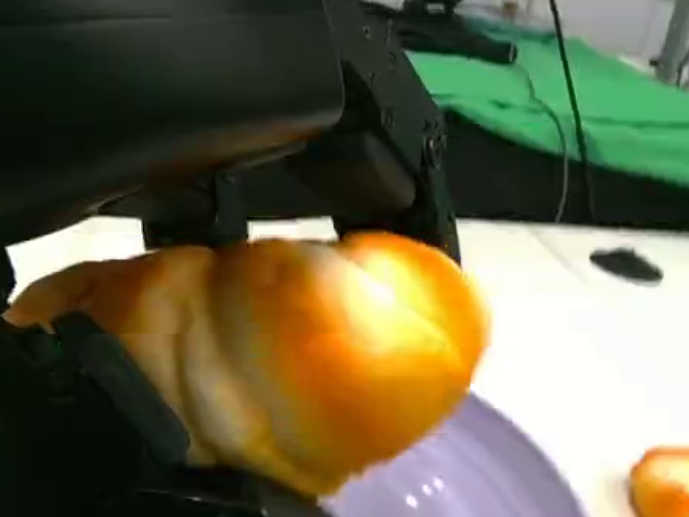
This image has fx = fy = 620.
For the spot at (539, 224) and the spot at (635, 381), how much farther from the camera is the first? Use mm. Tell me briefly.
By about 215 mm.
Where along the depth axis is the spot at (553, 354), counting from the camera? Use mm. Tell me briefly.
The spot at (553, 354) sits about 349 mm away.
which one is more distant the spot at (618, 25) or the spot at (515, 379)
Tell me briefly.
The spot at (618, 25) is further away.
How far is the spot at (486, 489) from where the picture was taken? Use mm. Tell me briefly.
Estimated at 231 mm.
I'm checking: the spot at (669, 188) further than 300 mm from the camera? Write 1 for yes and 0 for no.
1
